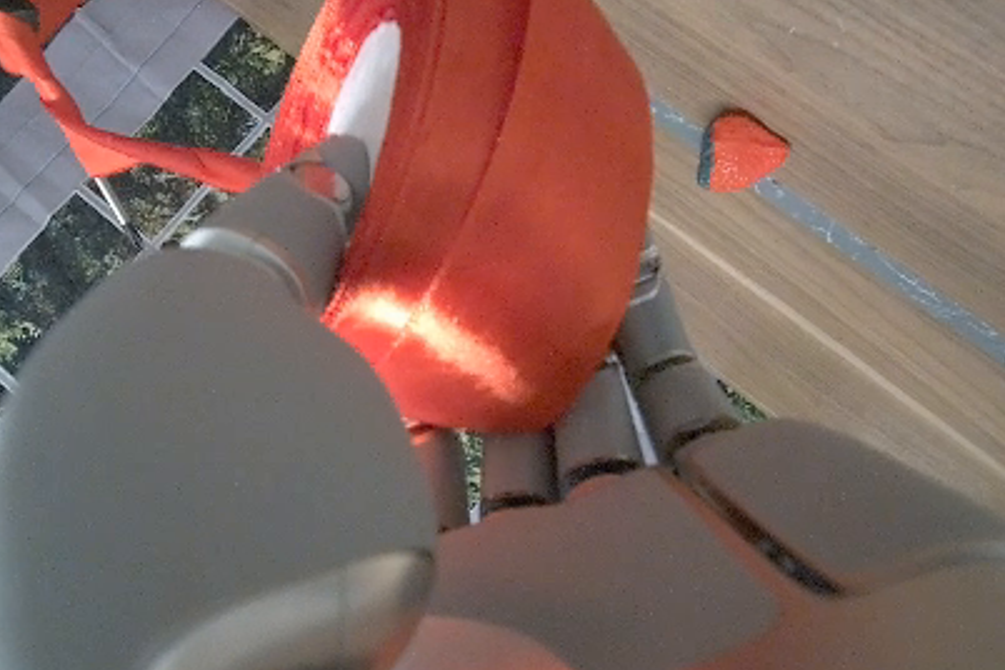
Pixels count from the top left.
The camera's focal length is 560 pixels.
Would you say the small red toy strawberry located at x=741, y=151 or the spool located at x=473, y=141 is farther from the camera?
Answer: Looks like the small red toy strawberry.
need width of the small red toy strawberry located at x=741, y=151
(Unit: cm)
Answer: It measures about 4.4 cm.
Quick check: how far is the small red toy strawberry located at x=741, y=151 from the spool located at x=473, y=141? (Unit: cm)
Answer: Around 32.3 cm, point to point.
